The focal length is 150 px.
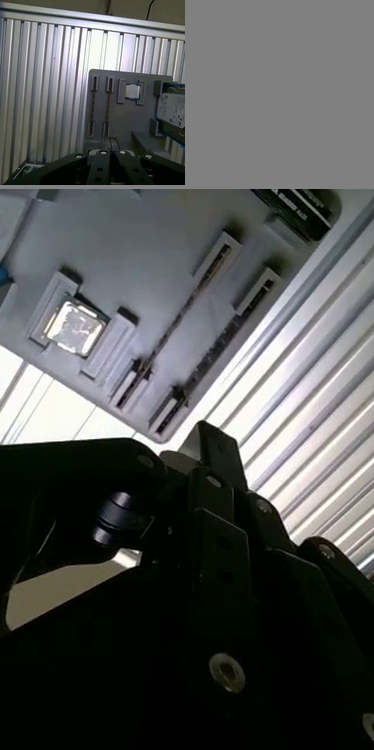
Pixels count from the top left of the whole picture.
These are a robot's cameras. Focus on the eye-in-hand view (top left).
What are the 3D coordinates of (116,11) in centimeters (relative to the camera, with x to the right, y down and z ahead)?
(6.0, -20.3, 38.0)

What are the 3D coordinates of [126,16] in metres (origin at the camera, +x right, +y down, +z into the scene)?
(0.086, -0.189, 0.376)

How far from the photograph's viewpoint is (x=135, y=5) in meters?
0.39

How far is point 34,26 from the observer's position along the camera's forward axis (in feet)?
1.19

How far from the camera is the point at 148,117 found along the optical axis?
1.202 ft

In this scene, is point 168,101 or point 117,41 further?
point 117,41

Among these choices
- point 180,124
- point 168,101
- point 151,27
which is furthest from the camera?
point 151,27

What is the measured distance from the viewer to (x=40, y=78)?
0.37m

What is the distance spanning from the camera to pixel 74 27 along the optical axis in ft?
1.20

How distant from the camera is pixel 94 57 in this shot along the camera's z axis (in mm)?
365

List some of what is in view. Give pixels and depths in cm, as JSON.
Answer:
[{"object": "grey holder", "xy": [129, 116], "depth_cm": 36.7}, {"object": "hard drive", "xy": [181, 112], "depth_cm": 26.4}, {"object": "ram", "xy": [108, 108], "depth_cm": 36.2}, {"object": "small square chip", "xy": [132, 92], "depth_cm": 35.5}]

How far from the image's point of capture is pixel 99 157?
0.10 meters

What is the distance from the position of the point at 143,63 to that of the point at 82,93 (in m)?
0.16

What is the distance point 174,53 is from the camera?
0.36 meters

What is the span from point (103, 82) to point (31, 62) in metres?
0.18

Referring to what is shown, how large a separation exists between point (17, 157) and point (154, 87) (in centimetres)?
37.7

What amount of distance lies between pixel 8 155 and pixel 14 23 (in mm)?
318

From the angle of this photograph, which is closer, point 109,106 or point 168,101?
point 168,101
